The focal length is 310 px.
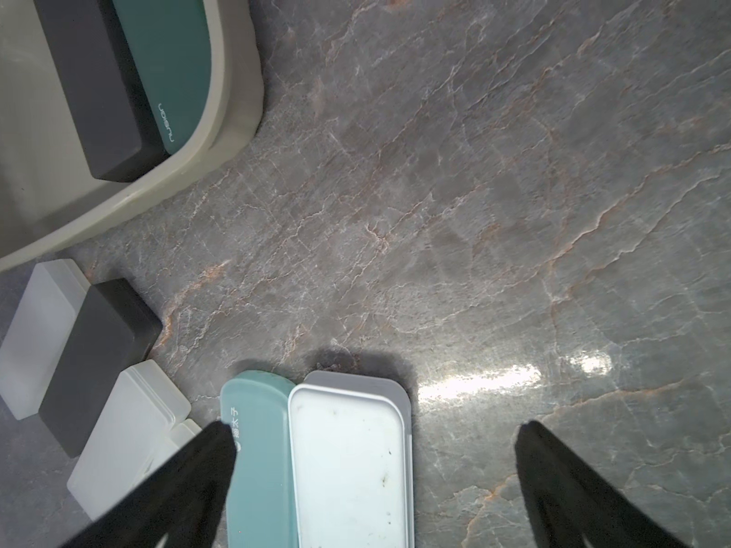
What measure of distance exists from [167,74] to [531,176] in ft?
0.82

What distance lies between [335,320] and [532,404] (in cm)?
14.5

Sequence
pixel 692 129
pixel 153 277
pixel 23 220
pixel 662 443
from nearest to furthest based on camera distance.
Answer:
pixel 692 129
pixel 662 443
pixel 153 277
pixel 23 220

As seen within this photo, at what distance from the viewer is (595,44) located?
0.16 metres

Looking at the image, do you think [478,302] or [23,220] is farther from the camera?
[23,220]

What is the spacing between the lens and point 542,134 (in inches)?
6.89

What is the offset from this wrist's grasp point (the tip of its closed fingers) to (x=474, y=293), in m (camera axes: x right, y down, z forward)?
(0.070, -0.037, 0.105)

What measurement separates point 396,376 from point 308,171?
156mm

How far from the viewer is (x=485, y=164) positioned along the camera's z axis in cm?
18.7

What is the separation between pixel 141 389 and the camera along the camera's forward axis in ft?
0.94

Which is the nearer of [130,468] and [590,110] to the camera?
[590,110]

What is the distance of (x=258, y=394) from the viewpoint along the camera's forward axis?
25.0 cm

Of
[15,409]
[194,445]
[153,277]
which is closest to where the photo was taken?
[194,445]

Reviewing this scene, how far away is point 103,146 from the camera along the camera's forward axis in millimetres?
244

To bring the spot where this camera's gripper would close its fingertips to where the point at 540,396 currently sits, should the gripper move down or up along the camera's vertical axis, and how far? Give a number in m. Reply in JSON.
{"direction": "down", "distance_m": 0.024}

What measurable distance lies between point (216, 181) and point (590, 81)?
0.26 m

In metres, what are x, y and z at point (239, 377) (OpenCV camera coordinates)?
(-0.104, 0.080, 0.257)

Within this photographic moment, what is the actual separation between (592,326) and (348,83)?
0.21 meters

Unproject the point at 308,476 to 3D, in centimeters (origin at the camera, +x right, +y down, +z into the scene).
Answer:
(-4.1, 13.9, 22.8)

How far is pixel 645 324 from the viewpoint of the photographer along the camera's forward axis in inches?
6.83

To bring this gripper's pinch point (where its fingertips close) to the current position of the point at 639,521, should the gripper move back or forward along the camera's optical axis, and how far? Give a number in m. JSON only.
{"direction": "back", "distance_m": 0.037}

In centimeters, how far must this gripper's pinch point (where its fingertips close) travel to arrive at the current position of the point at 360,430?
12.3

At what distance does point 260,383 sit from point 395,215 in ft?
0.54

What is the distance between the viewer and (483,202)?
19.1 centimetres

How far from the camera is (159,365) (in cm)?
31.1

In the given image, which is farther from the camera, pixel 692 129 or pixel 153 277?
pixel 153 277

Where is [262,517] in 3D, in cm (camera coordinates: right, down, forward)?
(-8.8, 19.3, 26.6)
